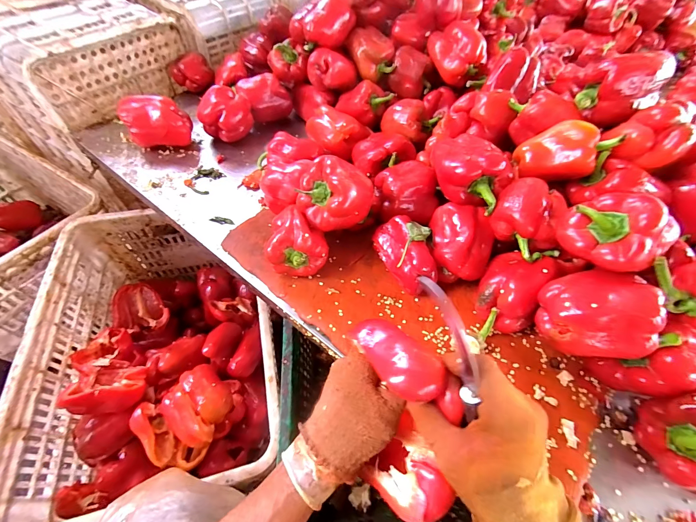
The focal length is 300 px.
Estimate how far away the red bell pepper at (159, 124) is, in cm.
56.8
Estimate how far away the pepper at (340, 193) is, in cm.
40.1
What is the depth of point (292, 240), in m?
0.385
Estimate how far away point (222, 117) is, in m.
0.556
